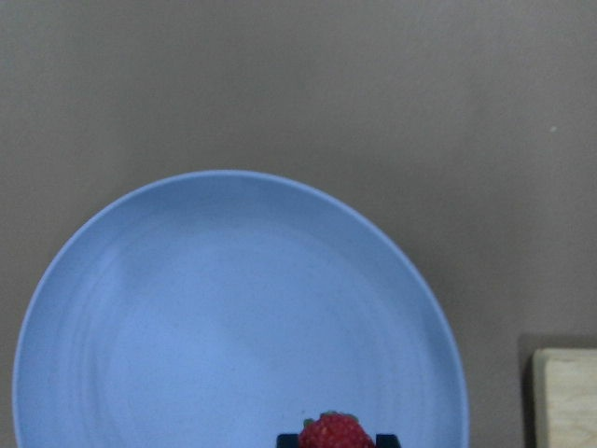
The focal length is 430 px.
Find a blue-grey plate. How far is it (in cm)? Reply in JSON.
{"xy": [225, 307], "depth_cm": 23.0}
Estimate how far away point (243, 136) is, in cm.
23.5
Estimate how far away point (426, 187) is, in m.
0.217
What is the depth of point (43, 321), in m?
0.224
